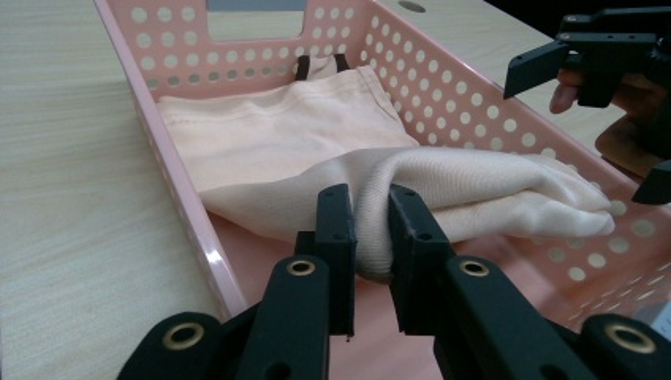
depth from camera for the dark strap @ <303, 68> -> 12 inches
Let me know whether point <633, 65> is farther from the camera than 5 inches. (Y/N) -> Y
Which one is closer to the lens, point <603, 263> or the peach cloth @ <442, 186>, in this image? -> The peach cloth @ <442, 186>
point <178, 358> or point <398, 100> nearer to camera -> Point <178, 358>
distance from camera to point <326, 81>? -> 12 inches
